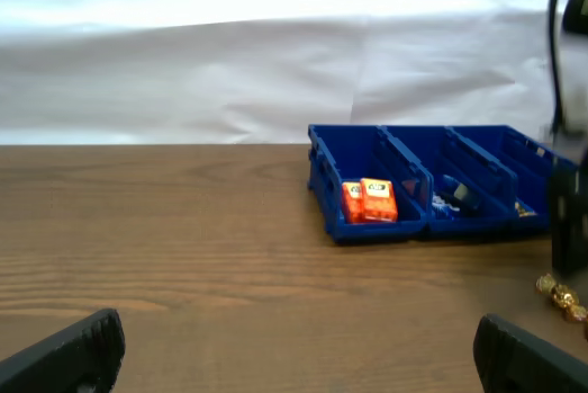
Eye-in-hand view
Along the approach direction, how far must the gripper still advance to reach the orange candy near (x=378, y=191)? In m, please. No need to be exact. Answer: 0.30 m.
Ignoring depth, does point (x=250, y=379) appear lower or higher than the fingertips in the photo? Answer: Lower.
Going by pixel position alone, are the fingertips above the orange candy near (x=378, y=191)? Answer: No.
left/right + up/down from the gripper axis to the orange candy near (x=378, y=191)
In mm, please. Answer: Right 77 mm / down 98 mm.
